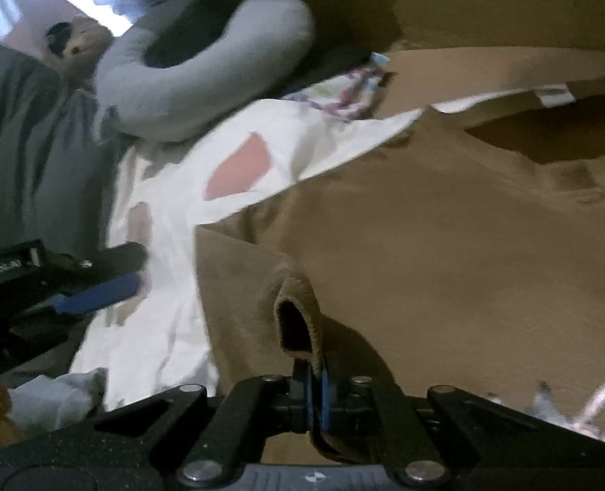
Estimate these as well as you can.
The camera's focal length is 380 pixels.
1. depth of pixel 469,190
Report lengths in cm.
Around 21.7 cm.
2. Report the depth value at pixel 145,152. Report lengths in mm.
That's 462 mm.
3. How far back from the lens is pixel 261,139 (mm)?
The depth is 344 mm.
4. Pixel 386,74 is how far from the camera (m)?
Approximately 0.433 m.
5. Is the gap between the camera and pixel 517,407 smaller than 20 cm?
yes
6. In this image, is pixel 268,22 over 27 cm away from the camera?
yes
